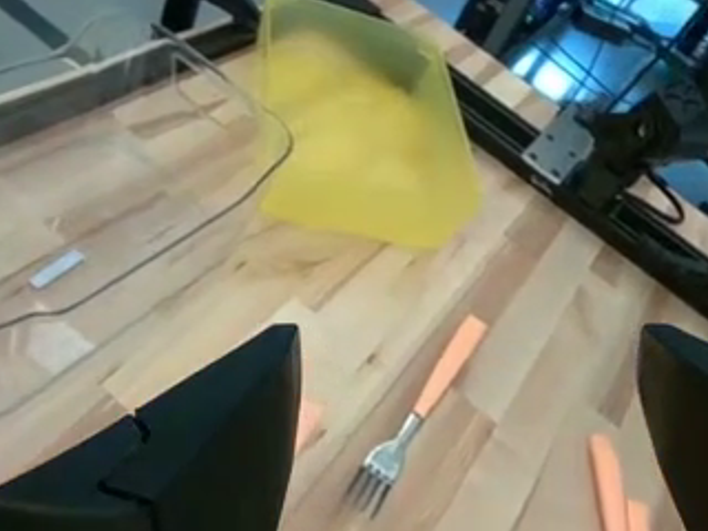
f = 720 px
[INFO] nearest pick (the surface at 246,255, the surface at 171,9): the surface at 246,255
[INFO] the surface at 432,430 range from camera: 50.7 centimetres
[INFO] depth excess of the surface at 339,76 over the surface at 547,521: 24.4 centimetres
[INFO] the surface at 368,78 vs the surface at 476,496 nearer camera: the surface at 476,496
[INFO] the surface at 368,78–the surface at 476,496 distance: 45.1 centimetres
[INFO] d(the surface at 246,255, the surface at 171,9): 32.4 centimetres
[INFO] Distance (the surface at 432,430, the surface at 547,521): 10.0 centimetres
